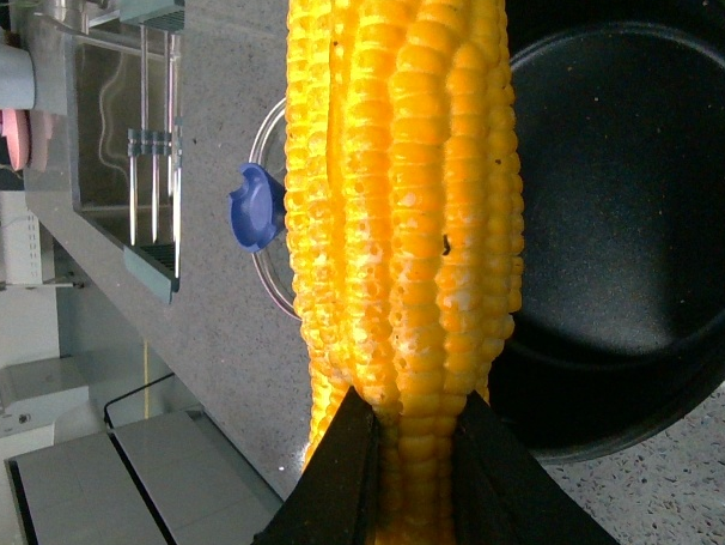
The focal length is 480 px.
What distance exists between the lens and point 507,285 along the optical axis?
0.087m

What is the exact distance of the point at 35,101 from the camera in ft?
3.732

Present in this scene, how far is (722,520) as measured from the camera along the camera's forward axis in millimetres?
184

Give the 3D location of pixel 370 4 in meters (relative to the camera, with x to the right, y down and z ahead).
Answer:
(0.001, -0.045, 0.079)

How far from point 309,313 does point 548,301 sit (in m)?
0.162

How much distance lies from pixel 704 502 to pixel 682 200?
0.119 metres

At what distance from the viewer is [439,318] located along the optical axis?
3.17 inches

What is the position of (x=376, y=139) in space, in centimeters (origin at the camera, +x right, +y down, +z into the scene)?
(0.2, -2.2, 8.0)

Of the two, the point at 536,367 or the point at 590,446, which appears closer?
the point at 590,446

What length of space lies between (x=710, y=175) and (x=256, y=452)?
42.6 centimetres

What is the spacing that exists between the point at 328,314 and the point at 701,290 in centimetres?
15.9

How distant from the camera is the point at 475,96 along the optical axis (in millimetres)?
80

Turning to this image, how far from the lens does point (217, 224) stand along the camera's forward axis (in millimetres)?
477

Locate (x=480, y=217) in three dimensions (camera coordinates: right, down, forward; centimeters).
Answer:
(2.0, -0.9, 8.1)

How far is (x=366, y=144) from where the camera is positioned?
0.263ft

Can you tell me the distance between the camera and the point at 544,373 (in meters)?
0.217

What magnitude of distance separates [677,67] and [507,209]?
0.139 m

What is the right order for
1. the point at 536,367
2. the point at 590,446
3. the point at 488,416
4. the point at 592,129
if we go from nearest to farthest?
the point at 488,416, the point at 590,446, the point at 592,129, the point at 536,367

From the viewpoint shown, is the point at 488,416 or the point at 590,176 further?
the point at 590,176

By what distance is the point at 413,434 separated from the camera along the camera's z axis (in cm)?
8.1

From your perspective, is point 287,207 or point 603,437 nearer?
point 287,207

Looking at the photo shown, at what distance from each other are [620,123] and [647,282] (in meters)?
0.064

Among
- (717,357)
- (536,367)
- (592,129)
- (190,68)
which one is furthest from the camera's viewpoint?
(190,68)
